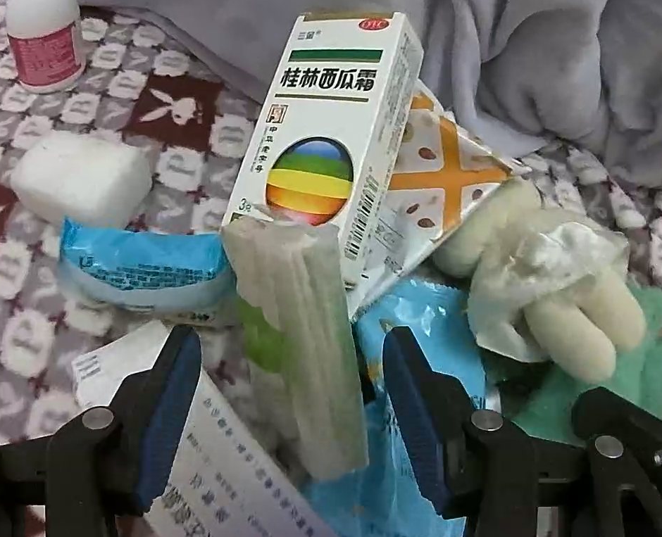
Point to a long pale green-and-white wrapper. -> (304, 338)
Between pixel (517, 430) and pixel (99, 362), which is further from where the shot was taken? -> I'd go with pixel (99, 362).
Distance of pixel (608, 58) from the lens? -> Approximately 20.3cm.
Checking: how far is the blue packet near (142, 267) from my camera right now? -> About 13.9cm from the camera.
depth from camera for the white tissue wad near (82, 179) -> Roughly 15.6cm from the viewpoint.
